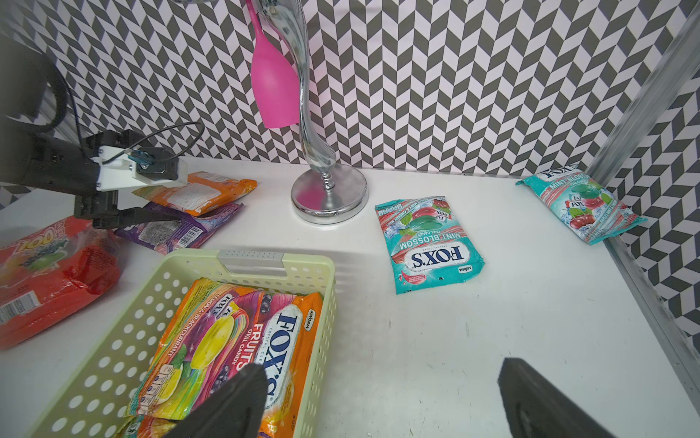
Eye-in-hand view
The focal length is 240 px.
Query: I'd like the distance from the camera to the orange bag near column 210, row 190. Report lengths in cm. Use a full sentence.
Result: The orange bag near column 210, row 190 sits 46.6 centimetres from the camera.
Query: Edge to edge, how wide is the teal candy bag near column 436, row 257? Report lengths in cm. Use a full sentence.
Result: The width of the teal candy bag near column 436, row 257 is 13.0 centimetres.
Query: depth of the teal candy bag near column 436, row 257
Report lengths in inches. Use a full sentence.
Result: The camera is separated from the teal candy bag near column 436, row 257 by 14.6 inches.
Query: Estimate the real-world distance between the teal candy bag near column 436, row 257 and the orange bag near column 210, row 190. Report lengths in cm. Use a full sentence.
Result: The orange bag near column 210, row 190 lies at a distance from the teal candy bag near column 436, row 257 of about 43.0 centimetres.
